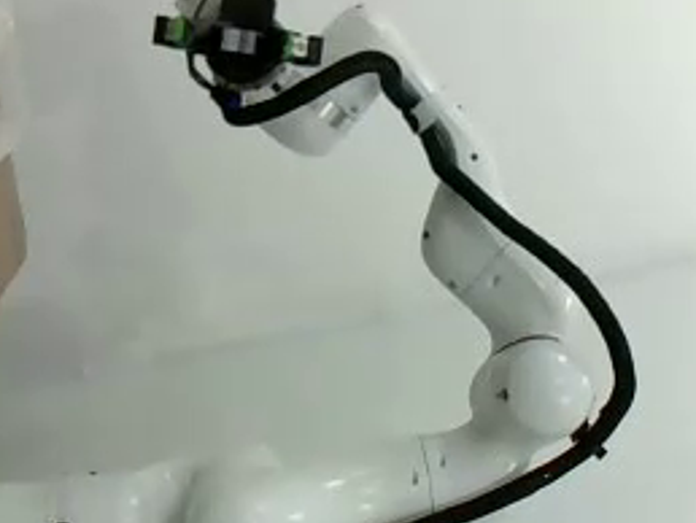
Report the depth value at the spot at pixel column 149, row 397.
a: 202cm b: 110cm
a
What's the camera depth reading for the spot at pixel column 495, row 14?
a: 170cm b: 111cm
a
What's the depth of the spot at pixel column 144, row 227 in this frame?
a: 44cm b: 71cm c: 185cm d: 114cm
c
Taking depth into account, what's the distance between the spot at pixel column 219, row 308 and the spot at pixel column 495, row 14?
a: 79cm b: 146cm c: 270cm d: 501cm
a
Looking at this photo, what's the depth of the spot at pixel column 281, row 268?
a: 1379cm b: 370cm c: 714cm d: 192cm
d
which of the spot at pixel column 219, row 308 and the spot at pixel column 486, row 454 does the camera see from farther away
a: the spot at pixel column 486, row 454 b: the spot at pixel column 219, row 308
b
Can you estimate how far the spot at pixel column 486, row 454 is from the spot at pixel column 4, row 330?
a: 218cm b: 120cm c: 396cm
b
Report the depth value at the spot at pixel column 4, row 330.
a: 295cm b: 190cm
b
